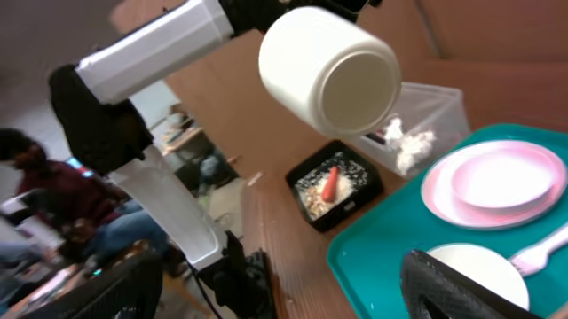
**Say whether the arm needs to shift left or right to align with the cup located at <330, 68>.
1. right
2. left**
1

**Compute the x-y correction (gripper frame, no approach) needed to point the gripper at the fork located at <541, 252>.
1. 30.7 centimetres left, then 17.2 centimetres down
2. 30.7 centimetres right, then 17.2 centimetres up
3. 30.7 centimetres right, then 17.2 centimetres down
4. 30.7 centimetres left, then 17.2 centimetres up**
3

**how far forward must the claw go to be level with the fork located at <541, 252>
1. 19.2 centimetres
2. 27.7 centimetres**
1

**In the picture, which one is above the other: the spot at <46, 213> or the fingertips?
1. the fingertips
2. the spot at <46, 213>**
2

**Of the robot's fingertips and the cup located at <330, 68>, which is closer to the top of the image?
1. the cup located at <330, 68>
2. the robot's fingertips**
1

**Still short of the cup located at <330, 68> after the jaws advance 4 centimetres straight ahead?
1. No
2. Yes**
2

